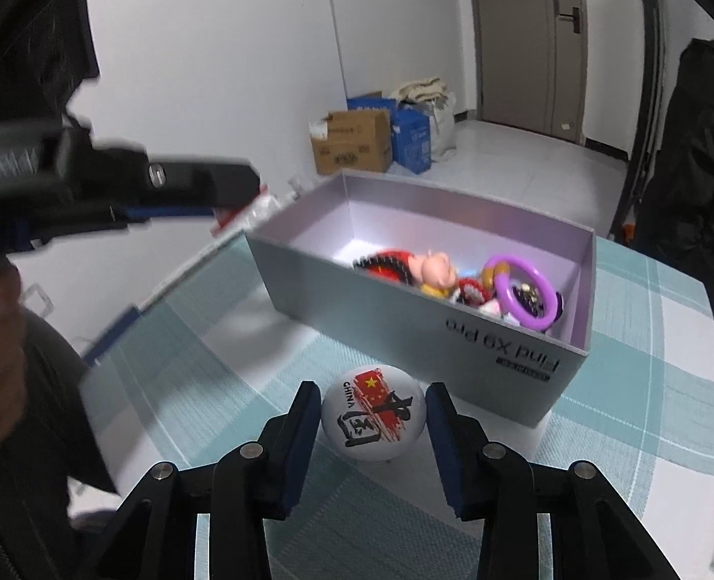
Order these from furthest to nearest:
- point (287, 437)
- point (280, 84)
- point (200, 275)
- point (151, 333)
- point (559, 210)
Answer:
point (559, 210) → point (280, 84) → point (200, 275) → point (151, 333) → point (287, 437)

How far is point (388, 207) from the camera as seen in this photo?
8.70 inches

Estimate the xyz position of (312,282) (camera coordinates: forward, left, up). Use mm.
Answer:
(158, 23, 4)

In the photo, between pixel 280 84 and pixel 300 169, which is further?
pixel 300 169

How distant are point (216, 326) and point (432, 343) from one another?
0.154 meters

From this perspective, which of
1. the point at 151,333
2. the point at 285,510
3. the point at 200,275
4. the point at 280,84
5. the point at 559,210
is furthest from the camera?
the point at 559,210

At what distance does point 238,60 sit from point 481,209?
3.321 feet

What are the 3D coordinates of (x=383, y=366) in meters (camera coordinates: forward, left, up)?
(0.126, -0.011, -0.031)

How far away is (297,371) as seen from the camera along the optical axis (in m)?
0.171

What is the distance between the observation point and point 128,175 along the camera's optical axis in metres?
0.066

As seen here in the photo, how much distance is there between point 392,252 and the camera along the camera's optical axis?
230 mm

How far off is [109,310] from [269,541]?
965 mm

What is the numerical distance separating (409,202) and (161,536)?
215 mm

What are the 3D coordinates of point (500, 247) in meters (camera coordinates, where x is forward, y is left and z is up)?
(0.183, -0.090, 0.028)

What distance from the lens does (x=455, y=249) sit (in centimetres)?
20.6

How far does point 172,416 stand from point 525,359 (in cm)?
19.0

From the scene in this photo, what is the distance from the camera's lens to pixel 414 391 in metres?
0.118

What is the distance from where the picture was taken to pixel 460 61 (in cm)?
173.9

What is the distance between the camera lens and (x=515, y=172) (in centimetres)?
129.6

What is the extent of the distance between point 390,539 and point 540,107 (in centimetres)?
249.7

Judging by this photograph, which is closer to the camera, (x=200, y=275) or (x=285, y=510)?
(x=285, y=510)

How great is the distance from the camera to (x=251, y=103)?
0.872 metres
